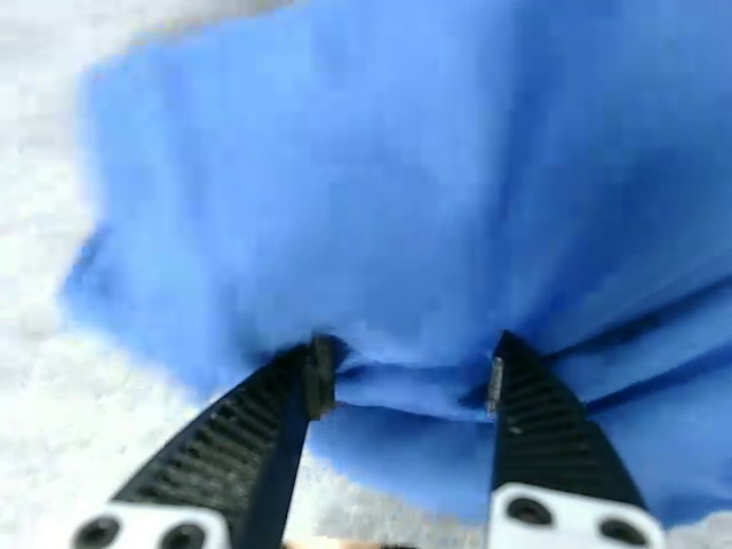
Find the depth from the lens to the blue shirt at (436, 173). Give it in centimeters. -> 10.3 centimeters
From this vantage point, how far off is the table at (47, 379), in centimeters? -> 14.5 centimeters
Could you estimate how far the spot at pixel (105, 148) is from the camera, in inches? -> 4.4 inches
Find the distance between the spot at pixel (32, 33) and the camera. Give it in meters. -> 0.099 meters
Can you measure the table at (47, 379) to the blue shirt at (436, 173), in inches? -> 4.7 inches
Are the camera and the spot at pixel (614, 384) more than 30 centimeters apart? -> no
